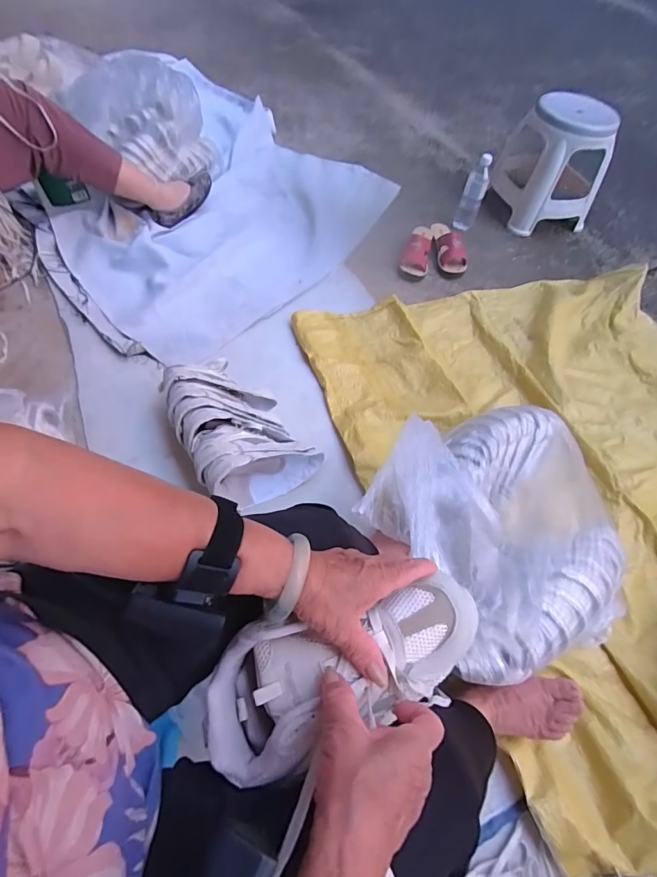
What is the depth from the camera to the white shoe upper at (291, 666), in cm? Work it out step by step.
Opposite edges: (206, 712), (475, 638)
True span across the view: about 22.9 cm
Apparent span = sqrt((475 - 206)^2 + (712 - 638)^2) = 279 px
Focal length: about 430 px
Depth = focal length * true span / apparent span = 430 * 22.9 / 279 = 35.3 cm
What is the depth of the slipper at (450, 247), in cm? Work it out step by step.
Opposite edges: (443, 224), (453, 276)
True span across the view: about 16.5 cm
Apparent span = sqrt((453 - 443)^2 + (276 - 224)^2) = 53 px
Depth = focal length * true span / apparent span = 430 * 16.5 / 53 = 133.9 cm
